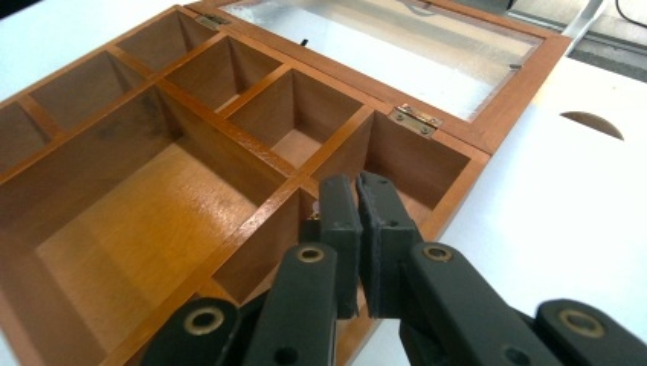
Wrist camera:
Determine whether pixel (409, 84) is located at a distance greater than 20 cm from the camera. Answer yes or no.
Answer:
yes
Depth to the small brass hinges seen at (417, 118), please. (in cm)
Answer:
About 17.8 cm from the camera.
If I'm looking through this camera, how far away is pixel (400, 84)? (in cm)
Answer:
Roughly 26.6 cm.
